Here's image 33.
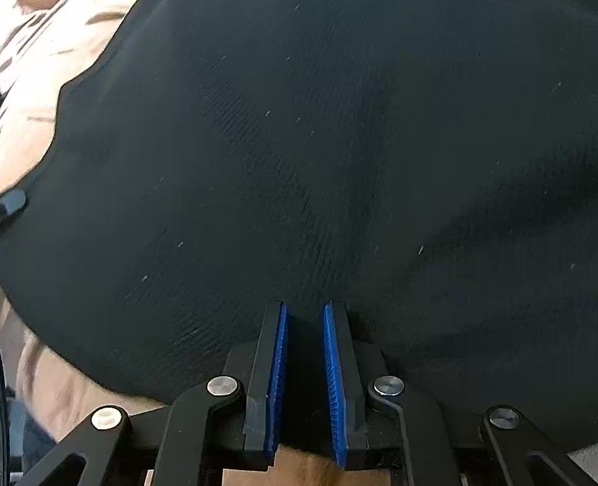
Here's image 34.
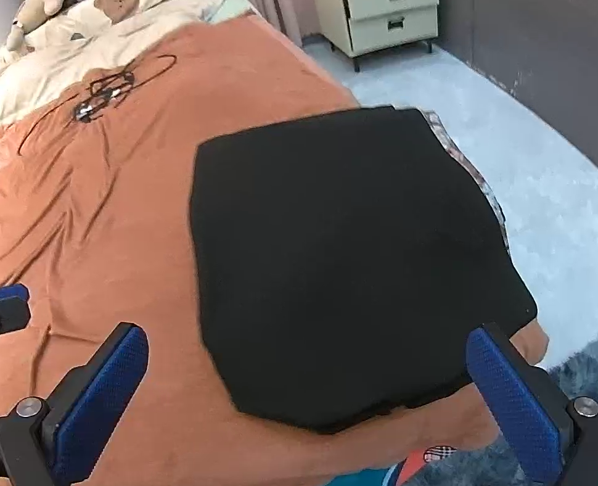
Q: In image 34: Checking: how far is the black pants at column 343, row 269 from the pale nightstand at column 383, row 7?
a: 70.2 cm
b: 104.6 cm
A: b
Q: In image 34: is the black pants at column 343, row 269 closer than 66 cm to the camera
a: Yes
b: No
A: a
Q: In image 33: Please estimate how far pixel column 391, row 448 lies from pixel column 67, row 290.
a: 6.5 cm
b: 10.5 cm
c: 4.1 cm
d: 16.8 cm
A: d
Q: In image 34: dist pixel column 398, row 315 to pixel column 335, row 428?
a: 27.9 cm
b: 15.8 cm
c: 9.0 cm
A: c
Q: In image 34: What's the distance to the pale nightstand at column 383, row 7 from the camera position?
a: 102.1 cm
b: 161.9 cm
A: a
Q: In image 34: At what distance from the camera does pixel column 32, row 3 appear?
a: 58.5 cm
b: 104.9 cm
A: b
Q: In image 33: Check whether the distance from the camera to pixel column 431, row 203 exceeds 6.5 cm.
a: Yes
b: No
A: a
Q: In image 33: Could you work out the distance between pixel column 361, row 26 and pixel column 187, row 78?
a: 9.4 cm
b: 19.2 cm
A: a
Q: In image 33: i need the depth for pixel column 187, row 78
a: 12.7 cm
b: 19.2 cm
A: b
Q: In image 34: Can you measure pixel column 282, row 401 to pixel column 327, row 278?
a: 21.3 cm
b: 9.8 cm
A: b
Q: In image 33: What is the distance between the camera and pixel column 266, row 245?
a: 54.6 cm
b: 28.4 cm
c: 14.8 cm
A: c
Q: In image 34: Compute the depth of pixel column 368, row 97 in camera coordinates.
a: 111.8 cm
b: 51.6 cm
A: a
